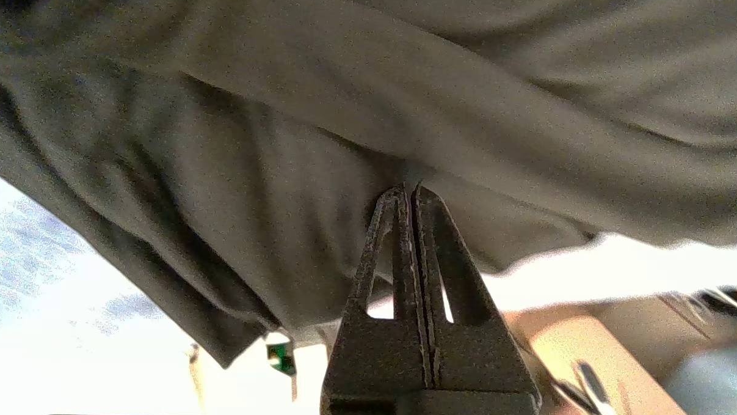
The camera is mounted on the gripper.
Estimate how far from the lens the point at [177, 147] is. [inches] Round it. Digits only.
4
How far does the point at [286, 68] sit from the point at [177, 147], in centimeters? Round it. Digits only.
3
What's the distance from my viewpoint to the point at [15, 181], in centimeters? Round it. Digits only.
10
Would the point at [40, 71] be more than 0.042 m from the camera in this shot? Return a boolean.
True
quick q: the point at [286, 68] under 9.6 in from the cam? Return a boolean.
True
